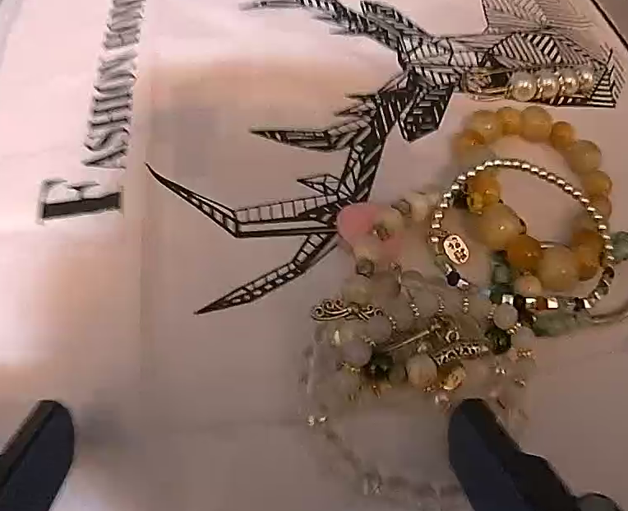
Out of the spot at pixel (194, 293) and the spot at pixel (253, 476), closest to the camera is the spot at pixel (253, 476).
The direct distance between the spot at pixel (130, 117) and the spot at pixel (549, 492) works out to 16 cm.
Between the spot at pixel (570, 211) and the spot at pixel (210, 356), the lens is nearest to the spot at pixel (210, 356).
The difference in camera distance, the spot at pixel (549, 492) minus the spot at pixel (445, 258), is -7 cm.
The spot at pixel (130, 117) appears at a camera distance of 16 cm.
